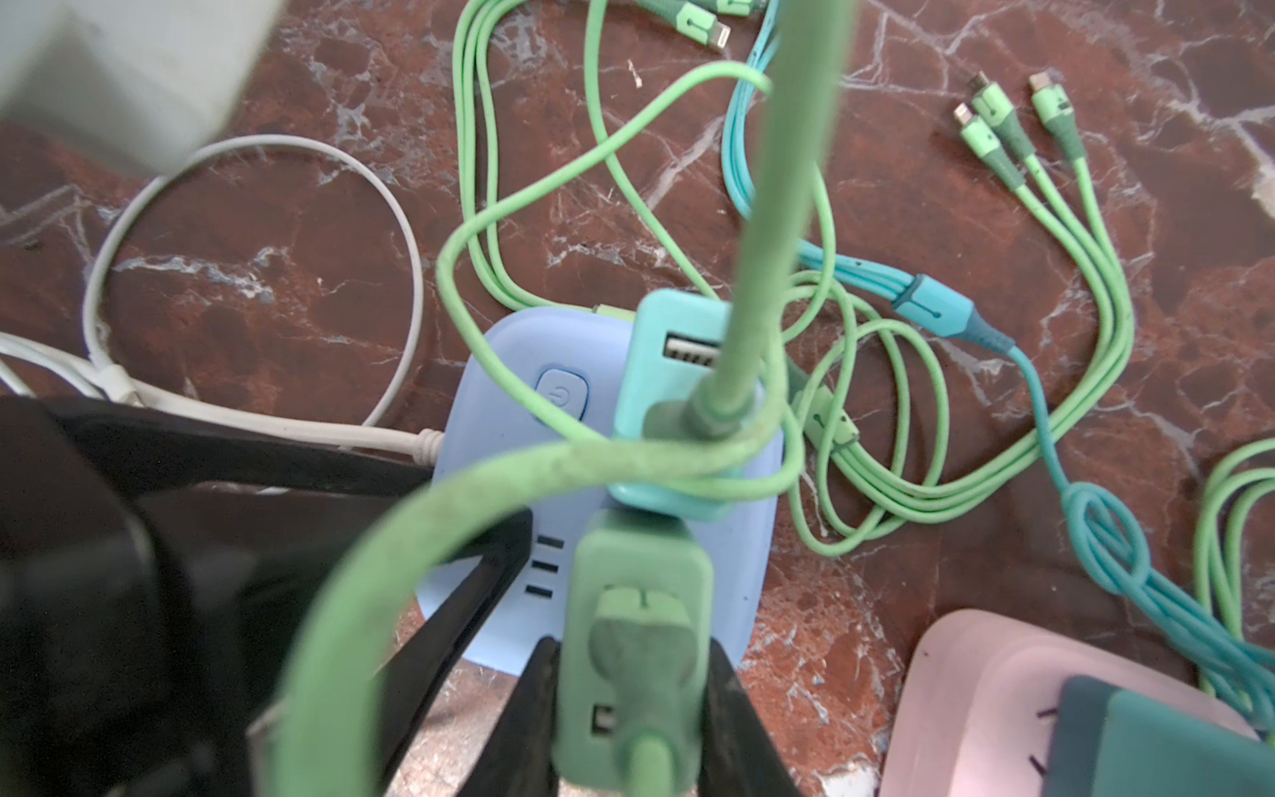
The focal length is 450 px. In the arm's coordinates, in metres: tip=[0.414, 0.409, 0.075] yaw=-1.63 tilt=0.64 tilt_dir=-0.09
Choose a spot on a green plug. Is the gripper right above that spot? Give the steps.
Green plug: at (635, 621)
Spot straight below the gripper: (615, 658)
Error right in the image ~ 0.003 m
Error up in the image ~ 0.013 m
Image right, in the arm's axes = (cos(yaw), sin(yaw)) = (cos(-1.63), sin(-1.63)) = (-0.059, -0.998)
Image up, in the arm's axes = (-sin(yaw), cos(yaw)) = (0.998, -0.059)
Move = error right * image right + error up * image up = 0.003 * (-0.059, -0.998) + 0.013 * (0.998, -0.059) = (0.013, -0.004) m
New position = tip + move = (0.414, 0.409) + (0.013, -0.004) = (0.427, 0.405) m
Distance to move = sqrt(0.013**2 + (-0.004)**2) = 0.014 m
Lined up (within 0.02 m)? 0.014 < 0.02, so yes
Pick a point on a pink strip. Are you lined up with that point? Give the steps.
Pink strip: at (980, 697)
Spot straight below the gripper: (615, 658)
Error right in the image ~ 0.106 m
Error up in the image ~ -0.024 m
Image right, in the arm's axes = (cos(yaw), sin(yaw)) = (cos(-1.63), sin(-1.63)) = (-0.059, -0.998)
Image up, in the arm's axes = (-sin(yaw), cos(yaw)) = (0.998, -0.059)
Move = error right * image right + error up * image up = 0.106 * (-0.059, -0.998) + (-0.024) * (0.998, -0.059) = (-0.030, -0.104) m
New position = tip + move = (0.414, 0.409) + (-0.030, -0.104) = (0.384, 0.305) m
Distance to move = sqrt((-0.030)**2 + (-0.104)**2) = 0.108 m
Lined up (within 0.02 m)? 0.108 >= 0.02, so no
